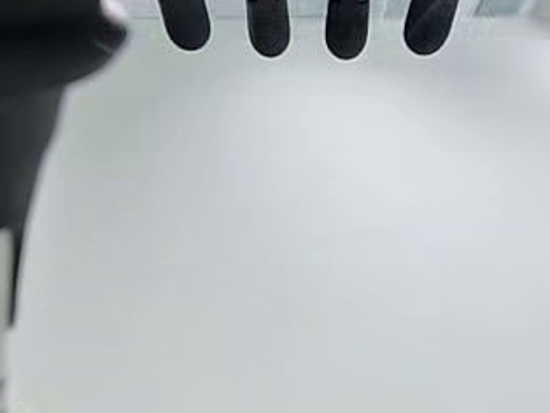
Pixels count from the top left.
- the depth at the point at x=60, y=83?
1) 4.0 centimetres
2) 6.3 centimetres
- 2)
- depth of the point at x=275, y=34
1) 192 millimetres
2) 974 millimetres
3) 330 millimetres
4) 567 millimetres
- 1)
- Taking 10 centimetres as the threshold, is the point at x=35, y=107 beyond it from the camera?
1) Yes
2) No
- 2)
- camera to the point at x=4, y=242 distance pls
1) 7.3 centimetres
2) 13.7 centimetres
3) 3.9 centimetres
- 1)
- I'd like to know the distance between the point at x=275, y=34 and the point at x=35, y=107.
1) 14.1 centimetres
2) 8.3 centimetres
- 1)
